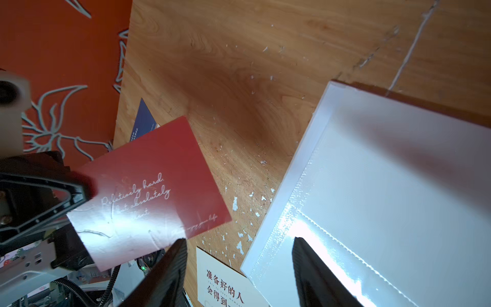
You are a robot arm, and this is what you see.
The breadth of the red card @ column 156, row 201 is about 9.0cm.
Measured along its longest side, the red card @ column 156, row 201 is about 13.5cm.
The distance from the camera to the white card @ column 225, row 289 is 26.0cm.
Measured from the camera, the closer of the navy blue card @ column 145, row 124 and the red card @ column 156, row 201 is the red card.
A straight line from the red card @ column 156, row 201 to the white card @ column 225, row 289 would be 19.6cm long.
